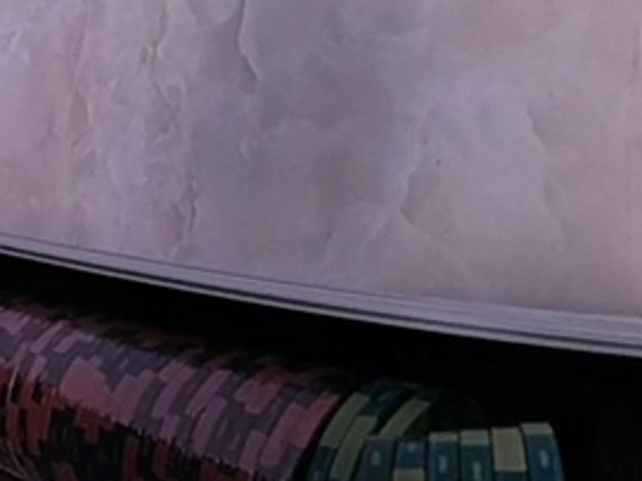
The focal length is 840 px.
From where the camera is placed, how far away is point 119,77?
21.7 centimetres

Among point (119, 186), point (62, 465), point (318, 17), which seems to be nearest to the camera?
point (62, 465)

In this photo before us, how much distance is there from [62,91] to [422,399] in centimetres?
15.7

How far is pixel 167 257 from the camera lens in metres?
0.20

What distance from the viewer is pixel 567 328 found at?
4.25 inches

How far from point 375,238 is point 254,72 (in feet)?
0.17

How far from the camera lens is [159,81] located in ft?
0.68

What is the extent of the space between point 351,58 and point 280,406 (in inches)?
3.20

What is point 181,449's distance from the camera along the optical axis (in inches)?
5.00

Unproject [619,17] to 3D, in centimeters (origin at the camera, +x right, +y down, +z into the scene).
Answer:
(5.4, -4.0, 14.1)

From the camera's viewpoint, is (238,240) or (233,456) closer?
(233,456)

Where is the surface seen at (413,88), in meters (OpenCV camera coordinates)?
(0.018, -0.030, 0.164)

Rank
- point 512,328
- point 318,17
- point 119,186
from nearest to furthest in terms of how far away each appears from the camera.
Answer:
point 512,328, point 318,17, point 119,186

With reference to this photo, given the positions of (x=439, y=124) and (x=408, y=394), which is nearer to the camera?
(x=408, y=394)

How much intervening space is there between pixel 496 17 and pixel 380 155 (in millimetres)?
36

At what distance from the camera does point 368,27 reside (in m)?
0.17

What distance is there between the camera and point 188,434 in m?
0.13

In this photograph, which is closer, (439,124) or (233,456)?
(233,456)

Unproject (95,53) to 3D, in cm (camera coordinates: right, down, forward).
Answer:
(-6.4, -5.0, 22.5)

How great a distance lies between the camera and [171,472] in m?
0.13

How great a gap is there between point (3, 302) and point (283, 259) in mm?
63

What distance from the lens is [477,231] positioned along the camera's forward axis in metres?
0.15

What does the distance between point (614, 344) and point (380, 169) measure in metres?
0.07
